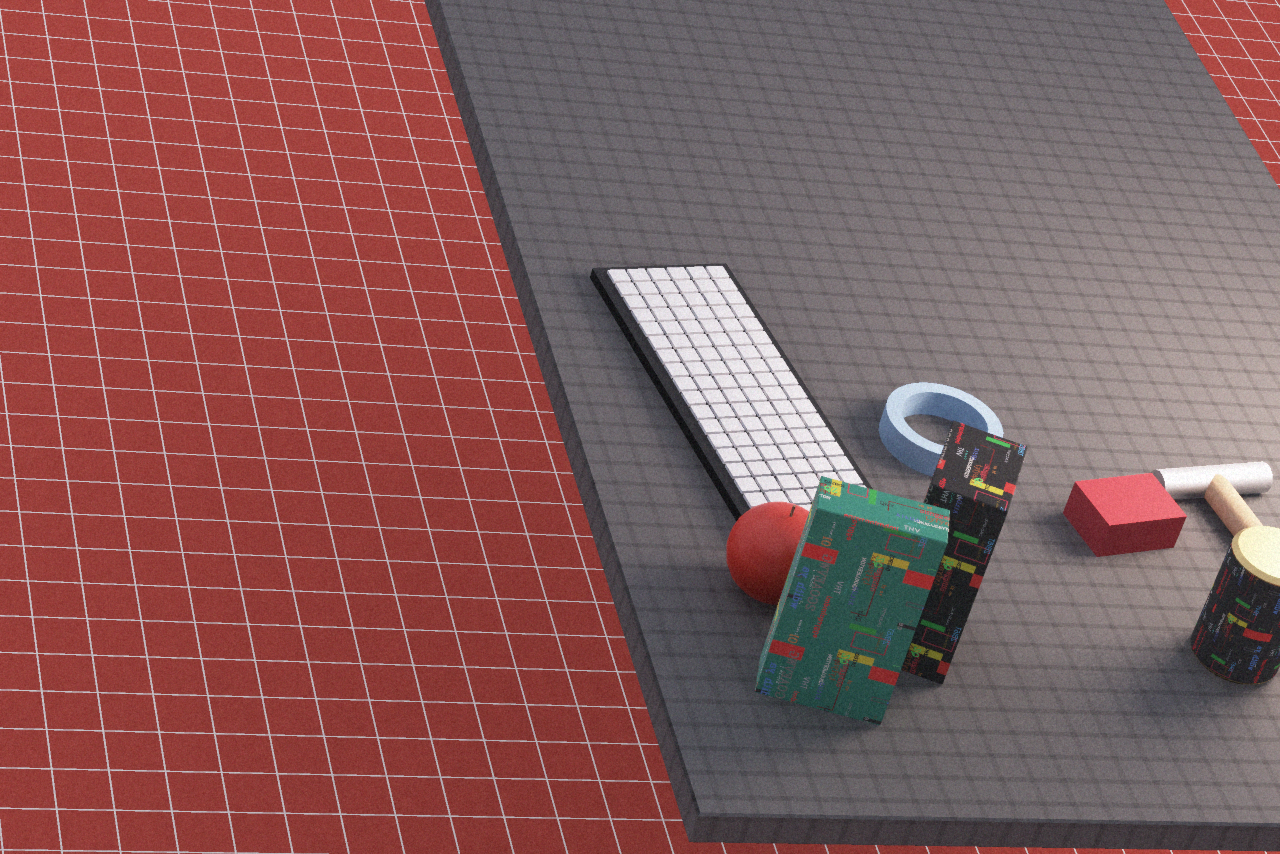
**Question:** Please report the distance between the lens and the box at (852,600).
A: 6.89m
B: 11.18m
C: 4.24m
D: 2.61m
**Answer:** D: 2.61m

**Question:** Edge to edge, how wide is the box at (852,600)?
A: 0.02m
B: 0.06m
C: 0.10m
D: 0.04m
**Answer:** C: 0.10m

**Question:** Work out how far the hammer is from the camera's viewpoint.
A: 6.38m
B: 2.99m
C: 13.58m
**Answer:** B: 2.99m

